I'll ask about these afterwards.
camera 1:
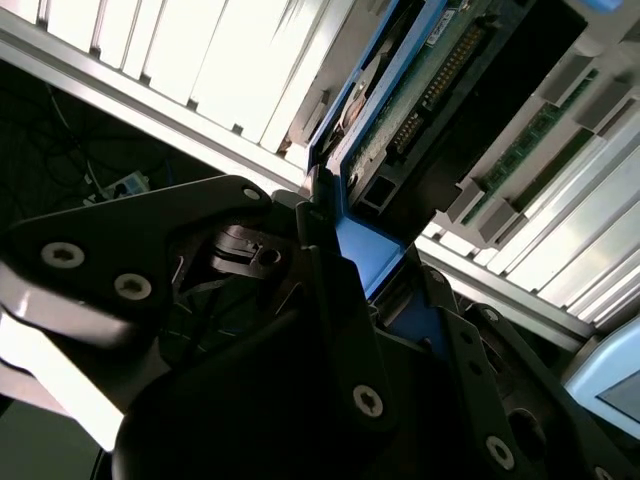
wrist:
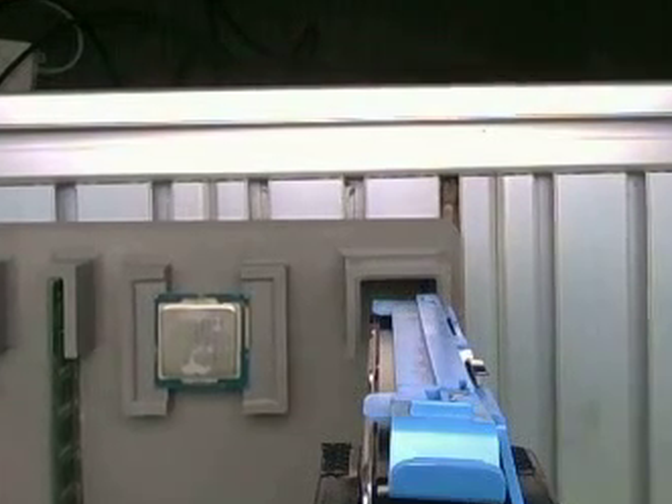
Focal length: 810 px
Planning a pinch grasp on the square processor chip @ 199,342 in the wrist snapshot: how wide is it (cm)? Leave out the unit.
3.6
